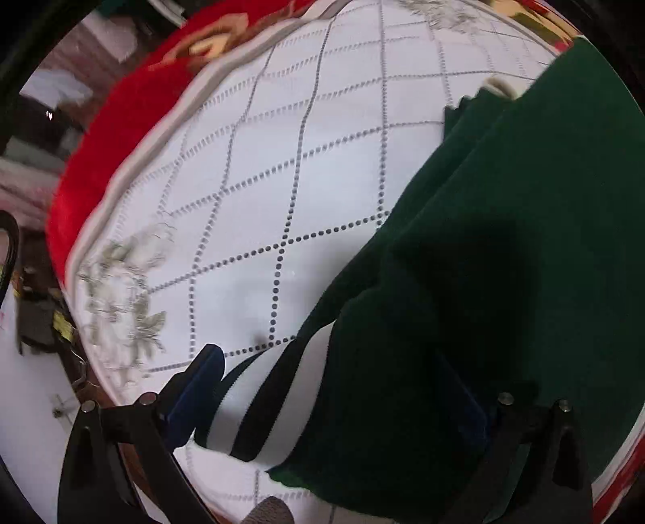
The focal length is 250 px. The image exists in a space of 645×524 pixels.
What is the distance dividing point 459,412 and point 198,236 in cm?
16.6

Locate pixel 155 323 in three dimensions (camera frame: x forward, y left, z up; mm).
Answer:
(141, 114, -36)

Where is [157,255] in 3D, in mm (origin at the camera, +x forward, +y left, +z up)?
(151, 119, 11)

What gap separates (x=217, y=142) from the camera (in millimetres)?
156

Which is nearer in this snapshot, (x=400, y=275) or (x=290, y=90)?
(x=400, y=275)

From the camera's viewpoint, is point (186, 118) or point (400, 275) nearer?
point (400, 275)

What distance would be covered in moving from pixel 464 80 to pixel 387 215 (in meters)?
0.153

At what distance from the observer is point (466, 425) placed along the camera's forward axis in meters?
0.062

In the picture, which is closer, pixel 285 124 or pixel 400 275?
pixel 400 275

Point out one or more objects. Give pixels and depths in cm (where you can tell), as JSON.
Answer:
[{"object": "dark green knit garment", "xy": [484, 242]}, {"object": "white cloth-covered table", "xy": [282, 161], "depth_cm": 14.5}, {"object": "red blanket", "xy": [121, 121]}]

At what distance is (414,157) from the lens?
13.3 centimetres

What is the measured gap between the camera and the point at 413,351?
3.88 inches

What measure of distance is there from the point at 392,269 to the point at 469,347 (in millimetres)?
52

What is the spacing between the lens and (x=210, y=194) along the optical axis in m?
0.149

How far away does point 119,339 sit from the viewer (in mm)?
145

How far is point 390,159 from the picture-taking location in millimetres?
135

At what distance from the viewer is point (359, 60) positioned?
150mm

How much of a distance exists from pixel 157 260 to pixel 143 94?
0.243 m
